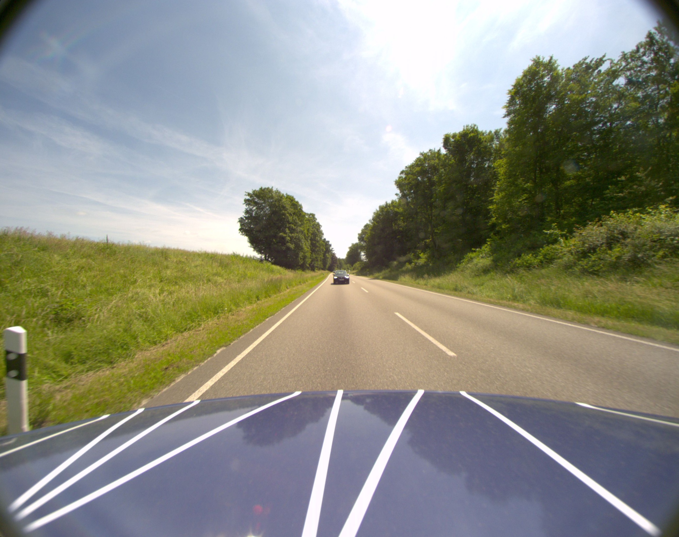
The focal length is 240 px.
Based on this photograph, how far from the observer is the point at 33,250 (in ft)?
30.3

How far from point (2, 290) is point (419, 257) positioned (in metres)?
51.7

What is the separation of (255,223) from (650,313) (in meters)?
42.6

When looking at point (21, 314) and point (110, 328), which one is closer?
point (110, 328)

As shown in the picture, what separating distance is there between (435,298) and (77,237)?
62.8 ft

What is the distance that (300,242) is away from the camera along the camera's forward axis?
4512 centimetres

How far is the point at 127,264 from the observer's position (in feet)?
39.6

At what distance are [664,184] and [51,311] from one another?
1145 inches

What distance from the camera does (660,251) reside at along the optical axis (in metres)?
9.74

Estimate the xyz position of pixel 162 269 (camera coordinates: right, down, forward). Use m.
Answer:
(-9.89, -0.10, 13.25)

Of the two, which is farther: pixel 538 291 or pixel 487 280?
pixel 487 280

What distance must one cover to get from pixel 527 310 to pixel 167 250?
76.5ft

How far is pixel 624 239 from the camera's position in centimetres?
1109

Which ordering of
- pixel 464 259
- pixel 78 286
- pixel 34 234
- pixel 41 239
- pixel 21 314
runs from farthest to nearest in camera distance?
pixel 464 259 → pixel 41 239 → pixel 34 234 → pixel 78 286 → pixel 21 314

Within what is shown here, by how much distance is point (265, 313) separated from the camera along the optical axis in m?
9.35

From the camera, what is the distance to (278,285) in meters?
17.0

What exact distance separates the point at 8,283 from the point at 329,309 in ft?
31.2

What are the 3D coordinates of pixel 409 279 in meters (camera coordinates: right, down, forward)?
(8.11, 1.04, 28.17)

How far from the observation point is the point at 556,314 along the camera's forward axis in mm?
8037

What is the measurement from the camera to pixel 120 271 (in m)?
10.6

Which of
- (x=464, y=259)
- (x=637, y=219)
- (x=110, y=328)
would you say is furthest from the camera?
(x=464, y=259)

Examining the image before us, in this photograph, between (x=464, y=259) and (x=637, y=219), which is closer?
(x=637, y=219)

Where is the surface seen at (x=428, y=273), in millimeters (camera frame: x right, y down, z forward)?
(11124, 332, 30114)
